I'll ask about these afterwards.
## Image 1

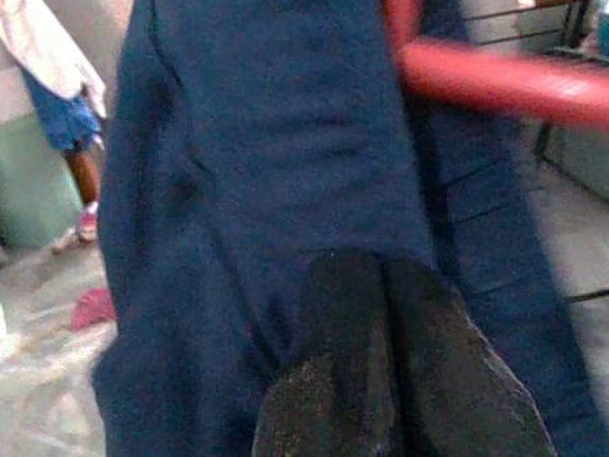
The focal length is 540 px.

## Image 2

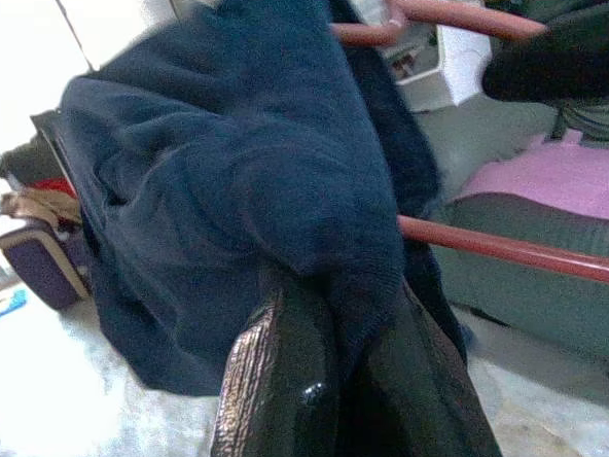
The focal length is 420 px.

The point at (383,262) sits 6.6 cm from the camera.
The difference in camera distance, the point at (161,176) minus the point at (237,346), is 4.8 cm.
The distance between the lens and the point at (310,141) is 8.1 cm.
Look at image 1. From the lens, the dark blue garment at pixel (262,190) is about 10.1 cm away.
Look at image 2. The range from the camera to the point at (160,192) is 10.9 cm.
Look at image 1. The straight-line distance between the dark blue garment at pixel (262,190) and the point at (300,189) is 0.8 cm.
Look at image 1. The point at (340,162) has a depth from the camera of 9.5 cm.
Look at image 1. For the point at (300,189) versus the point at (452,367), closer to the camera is the point at (452,367).
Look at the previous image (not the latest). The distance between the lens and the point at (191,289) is 11.5 cm.
